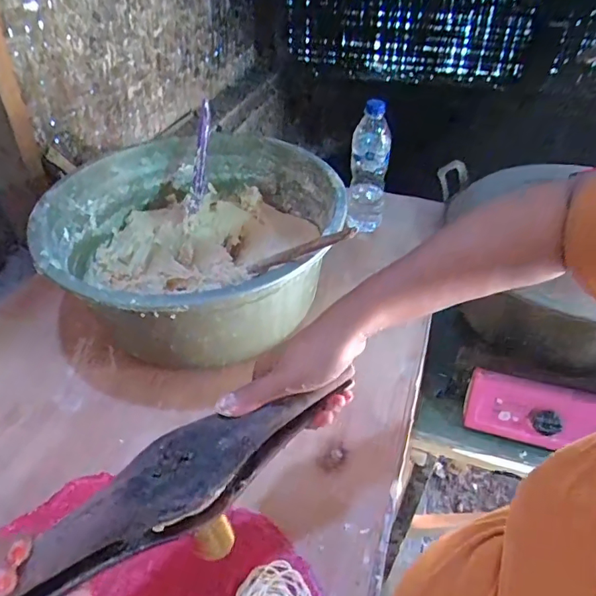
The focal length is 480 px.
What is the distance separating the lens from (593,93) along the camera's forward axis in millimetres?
1586

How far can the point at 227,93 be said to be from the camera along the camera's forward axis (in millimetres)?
1740

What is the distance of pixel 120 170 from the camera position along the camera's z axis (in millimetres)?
781

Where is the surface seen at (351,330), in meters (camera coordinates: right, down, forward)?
(0.043, 0.026, 0.377)

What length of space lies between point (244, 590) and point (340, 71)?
1.70 meters

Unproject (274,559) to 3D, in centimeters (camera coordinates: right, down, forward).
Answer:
(-2.3, 25.2, 45.7)

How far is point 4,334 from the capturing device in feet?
2.27

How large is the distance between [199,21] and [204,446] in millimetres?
1523

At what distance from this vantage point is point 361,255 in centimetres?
81.4

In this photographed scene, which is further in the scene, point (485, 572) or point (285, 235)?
point (285, 235)

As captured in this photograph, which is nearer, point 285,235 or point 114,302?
point 114,302

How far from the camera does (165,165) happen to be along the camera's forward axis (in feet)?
2.66

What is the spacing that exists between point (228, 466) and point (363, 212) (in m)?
0.62

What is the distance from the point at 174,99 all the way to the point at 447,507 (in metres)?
1.48

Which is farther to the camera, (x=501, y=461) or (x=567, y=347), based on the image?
(x=501, y=461)

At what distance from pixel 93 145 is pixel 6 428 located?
0.81m

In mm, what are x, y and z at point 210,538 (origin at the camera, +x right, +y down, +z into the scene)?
(-77, 211, 417)

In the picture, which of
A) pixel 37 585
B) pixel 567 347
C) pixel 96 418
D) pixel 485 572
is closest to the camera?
pixel 37 585

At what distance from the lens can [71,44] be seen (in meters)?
1.02

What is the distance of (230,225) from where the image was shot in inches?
30.56

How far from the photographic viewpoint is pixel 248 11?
1.79m

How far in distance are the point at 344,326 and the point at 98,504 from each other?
218 millimetres

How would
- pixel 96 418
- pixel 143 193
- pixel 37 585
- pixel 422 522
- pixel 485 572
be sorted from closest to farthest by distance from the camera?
pixel 37 585 → pixel 485 572 → pixel 96 418 → pixel 143 193 → pixel 422 522
